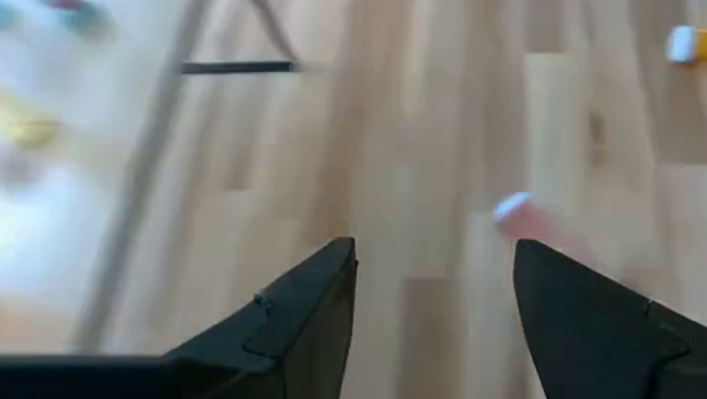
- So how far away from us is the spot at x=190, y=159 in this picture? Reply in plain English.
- In this image, the depth of the spot at x=190, y=159 is roughly 428 mm.
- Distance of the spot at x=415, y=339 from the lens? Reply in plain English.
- Measured from the camera, the spot at x=415, y=339 is 328 mm away.
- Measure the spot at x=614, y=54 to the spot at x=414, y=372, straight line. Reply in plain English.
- Measured point to point, the spot at x=614, y=54 and the spot at x=414, y=372 are 290 mm apart.
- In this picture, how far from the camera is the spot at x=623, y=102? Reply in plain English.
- In camera coordinates, the spot at x=623, y=102 has a depth of 350 mm.
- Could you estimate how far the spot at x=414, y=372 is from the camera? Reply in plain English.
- The distance from the camera to the spot at x=414, y=372 is 320 mm.
